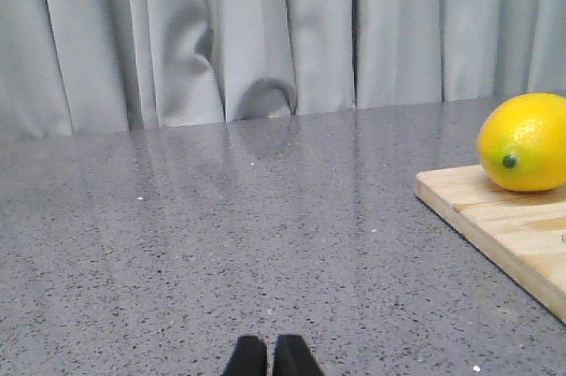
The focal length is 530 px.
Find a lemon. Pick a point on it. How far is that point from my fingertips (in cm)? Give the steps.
Where the fingertips would meet: at (268, 372), depth ≈ 11.6 cm
Lemon: at (534, 142), depth ≈ 32.4 cm
Forward = object depth - fingertip depth = 32.4 - 11.6 = 20.8 cm
Right of the fingertips ≈ 16.0 cm
Down from the fingertips ≈ -8.1 cm
Total distance = sqrt(forward^2 + right^2 + down^2) = sqrt(20.8^2 + 16.0^2 + (-8.1)^2) = 27.5 cm
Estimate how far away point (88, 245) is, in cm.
38.2
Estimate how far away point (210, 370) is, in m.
0.244
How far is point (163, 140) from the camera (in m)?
0.654
